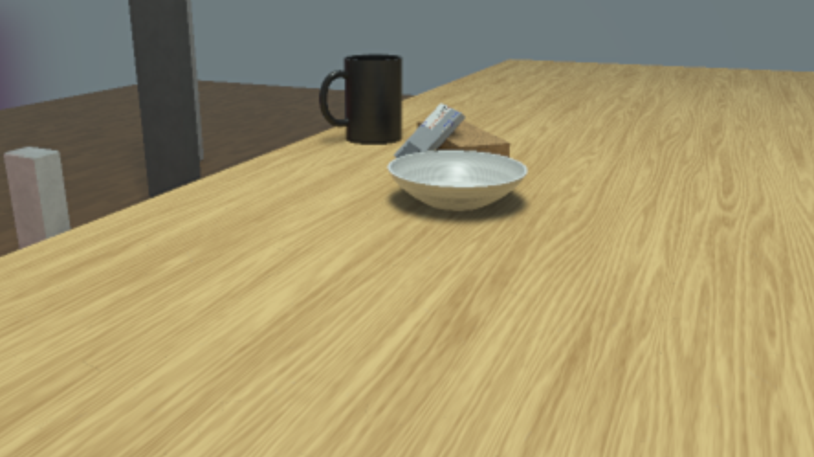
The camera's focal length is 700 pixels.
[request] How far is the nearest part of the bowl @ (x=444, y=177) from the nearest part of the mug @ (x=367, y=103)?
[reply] 17.3 centimeters
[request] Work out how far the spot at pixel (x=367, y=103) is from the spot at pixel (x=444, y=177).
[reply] 20.3 centimeters
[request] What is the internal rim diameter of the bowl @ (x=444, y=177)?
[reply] 12.1 centimeters
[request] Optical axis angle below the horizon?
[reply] 20°
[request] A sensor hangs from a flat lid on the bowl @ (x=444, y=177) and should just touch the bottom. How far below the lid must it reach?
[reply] 2.5 centimeters
